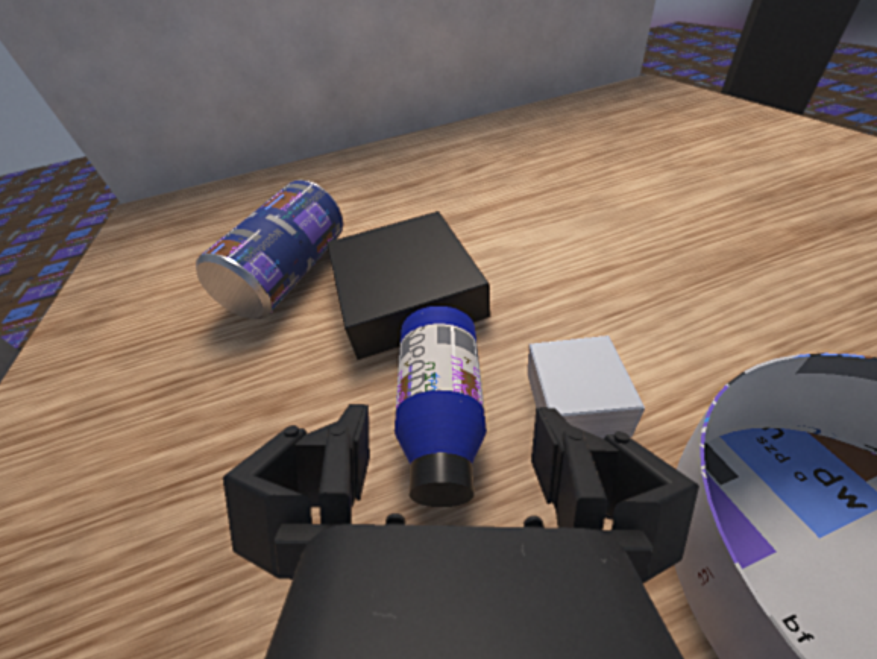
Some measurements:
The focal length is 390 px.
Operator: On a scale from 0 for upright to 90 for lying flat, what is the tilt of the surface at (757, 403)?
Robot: 4 deg
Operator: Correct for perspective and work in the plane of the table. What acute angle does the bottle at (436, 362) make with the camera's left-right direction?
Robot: 89 deg
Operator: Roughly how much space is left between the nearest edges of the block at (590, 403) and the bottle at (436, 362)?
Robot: 30 mm
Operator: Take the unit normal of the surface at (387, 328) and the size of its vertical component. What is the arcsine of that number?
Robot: 0 deg
